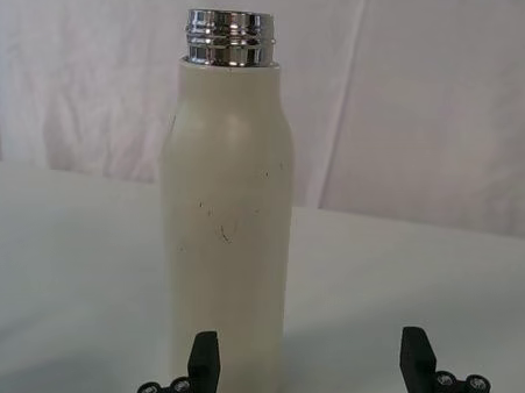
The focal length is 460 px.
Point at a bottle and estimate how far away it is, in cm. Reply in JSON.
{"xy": [227, 152], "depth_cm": 20.0}
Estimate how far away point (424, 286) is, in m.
0.417
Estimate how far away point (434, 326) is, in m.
0.364
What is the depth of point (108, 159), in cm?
68.1
